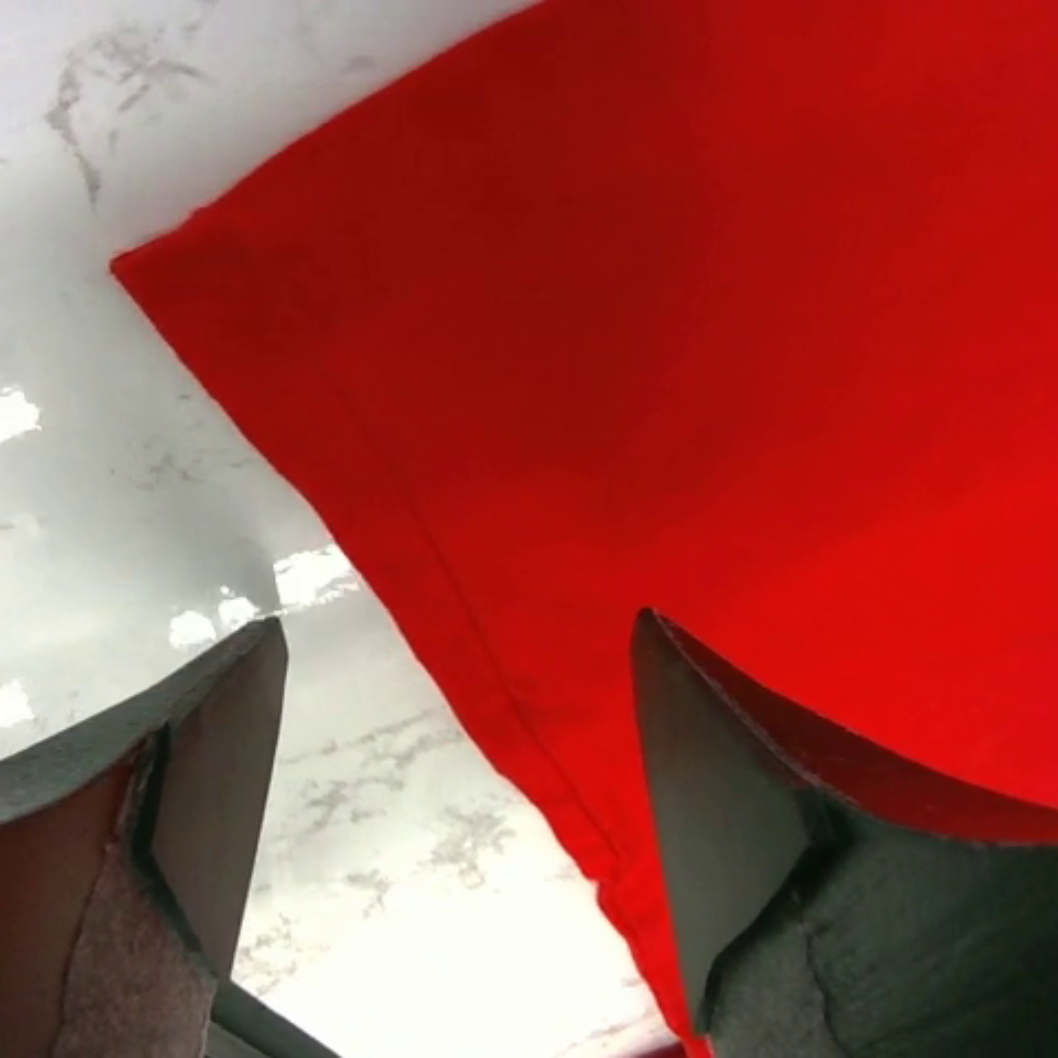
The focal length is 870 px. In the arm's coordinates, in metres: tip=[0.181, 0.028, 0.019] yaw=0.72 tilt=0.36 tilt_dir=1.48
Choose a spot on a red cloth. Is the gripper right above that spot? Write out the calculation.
Red cloth: pixel (730, 314)
Going straight down, the gripper lands at: (432, 589)
Error right in the image ≈ 0.050 m
Error up in the image ≈ 0.049 m
Image right, in the arm's axes = (cos(yaw), sin(yaw)) = (cos(0.72), sin(0.72)) = (0.752, 0.659)
Image up, in the arm's axes = (-sin(yaw), cos(yaw)) = (-0.659, 0.752)
Move = error right · image right + error up · image up = 0.050 · (0.752, 0.659) + 0.049 · (-0.659, 0.752) = (0.005, 0.070) m
Target = tip + move = (0.181, 0.028) + (0.005, 0.070) = (0.186, 0.098) m
Distance to move = √(0.005² + 0.070²) = 0.070 m
Lined up (within 0.02 m)? 0.070 ≥ 0.02, so no
